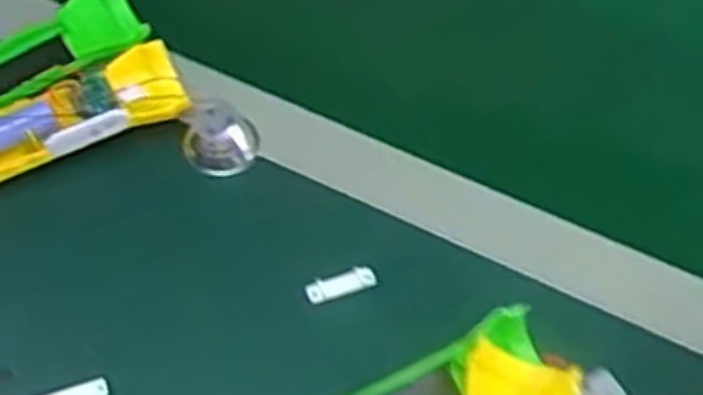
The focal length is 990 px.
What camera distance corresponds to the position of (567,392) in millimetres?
482

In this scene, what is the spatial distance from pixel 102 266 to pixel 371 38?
464 millimetres

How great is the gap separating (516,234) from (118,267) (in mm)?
231

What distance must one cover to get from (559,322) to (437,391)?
77 millimetres

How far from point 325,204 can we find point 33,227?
169mm

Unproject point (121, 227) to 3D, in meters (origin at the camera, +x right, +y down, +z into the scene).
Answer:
(-0.134, 0.018, 0.576)

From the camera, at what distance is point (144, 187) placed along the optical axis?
0.586m

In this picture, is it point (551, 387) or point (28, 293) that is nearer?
point (551, 387)

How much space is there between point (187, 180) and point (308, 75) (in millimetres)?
425

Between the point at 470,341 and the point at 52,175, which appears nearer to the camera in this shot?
the point at 470,341

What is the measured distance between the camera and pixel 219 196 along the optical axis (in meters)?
0.584

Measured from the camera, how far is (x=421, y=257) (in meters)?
0.558

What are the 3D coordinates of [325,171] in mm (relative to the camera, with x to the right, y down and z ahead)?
(-16, -16, 618)

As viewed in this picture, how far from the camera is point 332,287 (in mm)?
544

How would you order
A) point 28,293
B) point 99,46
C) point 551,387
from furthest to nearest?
1. point 99,46
2. point 28,293
3. point 551,387

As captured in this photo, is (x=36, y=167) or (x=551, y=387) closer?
(x=551, y=387)

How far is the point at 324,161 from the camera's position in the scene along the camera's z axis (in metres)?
0.618

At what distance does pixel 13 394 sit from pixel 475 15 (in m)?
0.531

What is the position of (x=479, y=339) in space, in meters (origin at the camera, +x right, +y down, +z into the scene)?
(0.063, 0.070, 0.490)

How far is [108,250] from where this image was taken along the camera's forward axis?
1.878ft

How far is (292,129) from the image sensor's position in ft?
2.030

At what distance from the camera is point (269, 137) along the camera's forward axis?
618 millimetres

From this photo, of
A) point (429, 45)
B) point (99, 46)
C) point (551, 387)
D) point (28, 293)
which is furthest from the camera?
point (429, 45)
